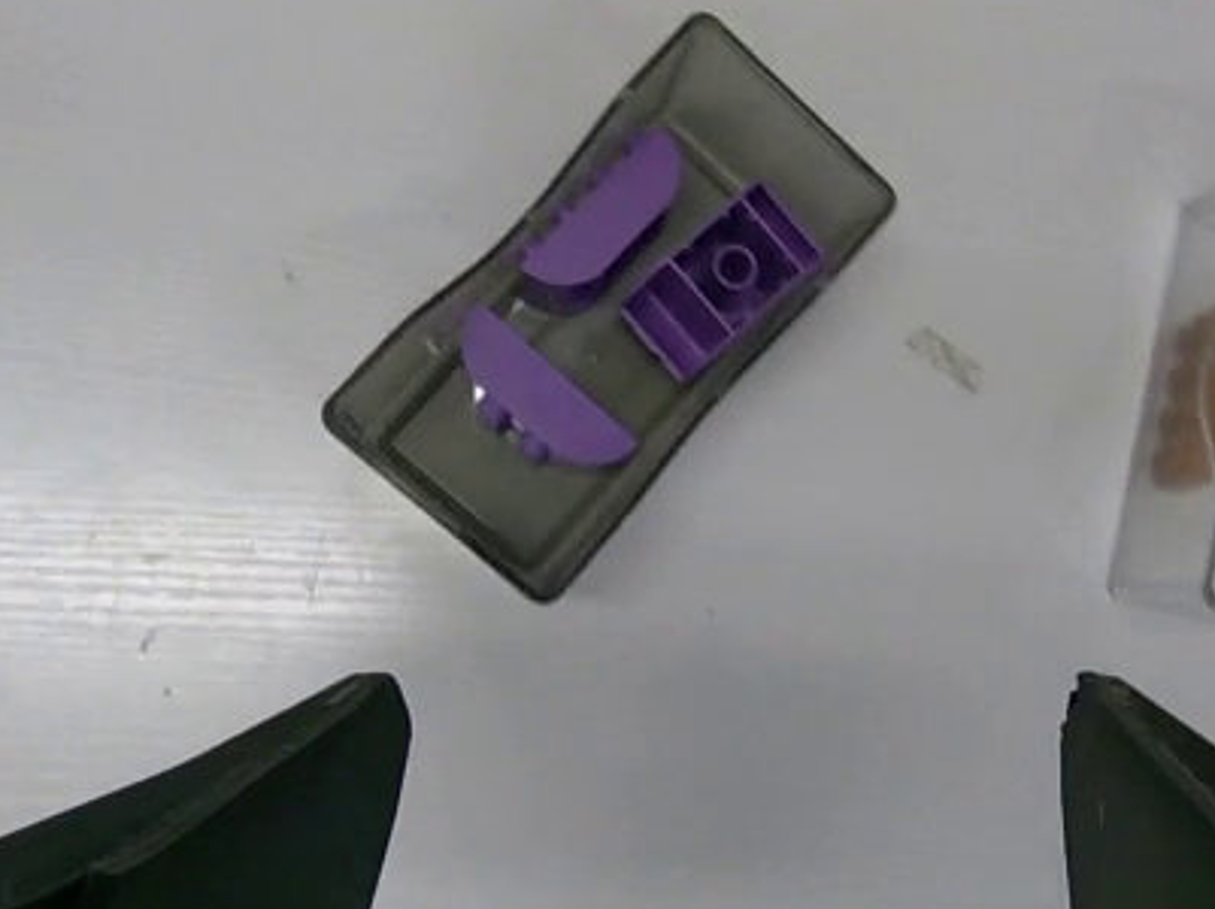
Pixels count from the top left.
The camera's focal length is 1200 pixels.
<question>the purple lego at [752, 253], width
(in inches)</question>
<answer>approx. 1.3 in</answer>
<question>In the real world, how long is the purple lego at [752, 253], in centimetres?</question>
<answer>approx. 6.0 cm</answer>
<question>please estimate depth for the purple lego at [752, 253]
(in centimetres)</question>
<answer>approx. 36.7 cm</answer>
